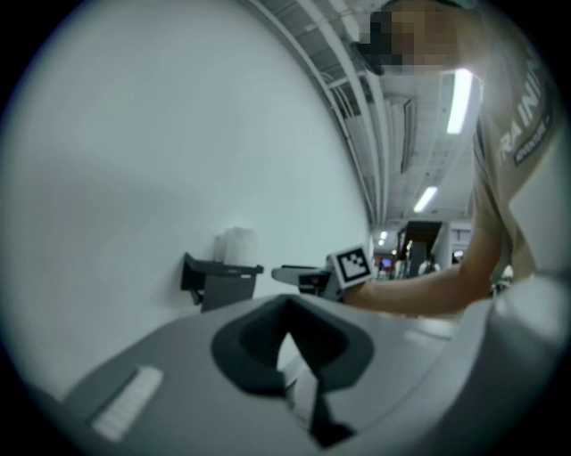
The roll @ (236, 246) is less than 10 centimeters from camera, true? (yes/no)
no
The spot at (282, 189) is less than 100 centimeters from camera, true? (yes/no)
yes
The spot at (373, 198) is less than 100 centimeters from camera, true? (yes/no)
no
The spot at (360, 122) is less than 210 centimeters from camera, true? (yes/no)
yes
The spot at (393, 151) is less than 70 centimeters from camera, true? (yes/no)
no
